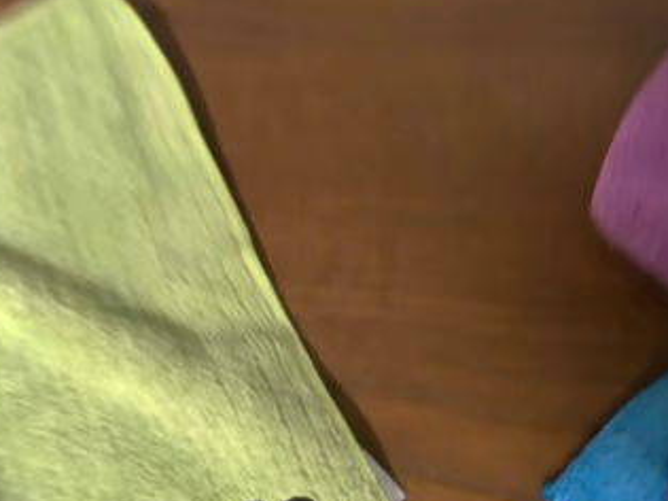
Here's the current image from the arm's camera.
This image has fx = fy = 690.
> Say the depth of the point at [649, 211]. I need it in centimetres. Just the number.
23.8
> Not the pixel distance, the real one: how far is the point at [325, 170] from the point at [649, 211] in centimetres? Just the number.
11.3
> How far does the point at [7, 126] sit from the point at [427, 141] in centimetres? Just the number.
17.8
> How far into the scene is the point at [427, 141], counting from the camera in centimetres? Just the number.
27.0
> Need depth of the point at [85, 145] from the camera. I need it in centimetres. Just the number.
28.3
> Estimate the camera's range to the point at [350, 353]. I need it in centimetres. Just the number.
24.4
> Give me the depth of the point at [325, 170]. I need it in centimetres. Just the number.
27.0
